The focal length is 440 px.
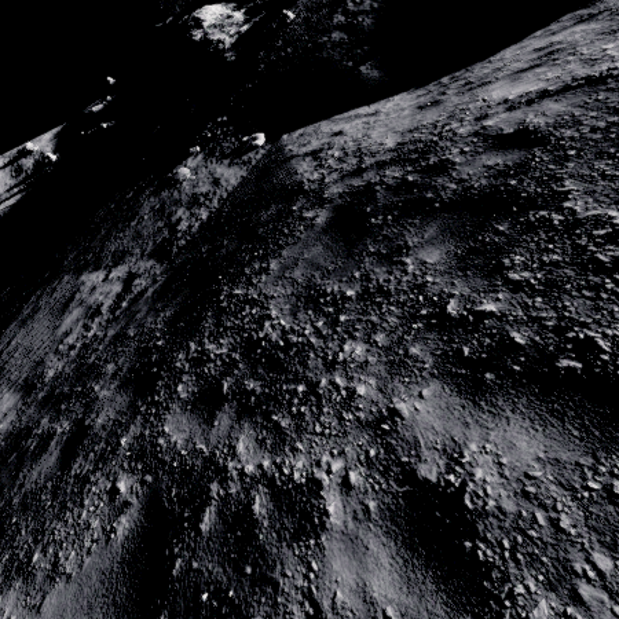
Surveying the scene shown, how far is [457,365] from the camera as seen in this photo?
3.00m

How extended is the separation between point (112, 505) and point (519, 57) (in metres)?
9.14

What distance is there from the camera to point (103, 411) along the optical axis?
16.4 ft

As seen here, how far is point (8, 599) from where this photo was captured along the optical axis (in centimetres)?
333

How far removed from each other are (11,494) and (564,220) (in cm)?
605

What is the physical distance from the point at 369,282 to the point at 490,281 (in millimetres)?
1099

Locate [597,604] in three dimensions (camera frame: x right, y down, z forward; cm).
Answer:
(108, 111, 187)

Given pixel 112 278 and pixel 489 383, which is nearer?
pixel 489 383

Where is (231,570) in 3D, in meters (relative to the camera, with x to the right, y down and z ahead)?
(-0.48, 1.54, 2.68)

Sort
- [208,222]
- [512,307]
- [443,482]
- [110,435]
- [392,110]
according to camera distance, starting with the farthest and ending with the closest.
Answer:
[208,222], [392,110], [110,435], [512,307], [443,482]

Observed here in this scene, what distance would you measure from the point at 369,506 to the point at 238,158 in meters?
12.3

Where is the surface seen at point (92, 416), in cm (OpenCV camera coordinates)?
(-260, 126, 509)

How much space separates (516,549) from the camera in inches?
83.3

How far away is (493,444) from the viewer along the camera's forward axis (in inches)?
98.6

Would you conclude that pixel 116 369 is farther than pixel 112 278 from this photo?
No

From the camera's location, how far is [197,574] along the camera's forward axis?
2771 mm

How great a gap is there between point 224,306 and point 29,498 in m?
2.89

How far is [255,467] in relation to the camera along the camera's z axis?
3.18m

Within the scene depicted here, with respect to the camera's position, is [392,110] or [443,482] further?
[392,110]

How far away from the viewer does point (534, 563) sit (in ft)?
6.73

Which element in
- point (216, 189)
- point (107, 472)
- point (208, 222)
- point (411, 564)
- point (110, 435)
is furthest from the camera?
point (216, 189)

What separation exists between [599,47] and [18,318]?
14.4 meters

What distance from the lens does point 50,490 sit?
14.0ft
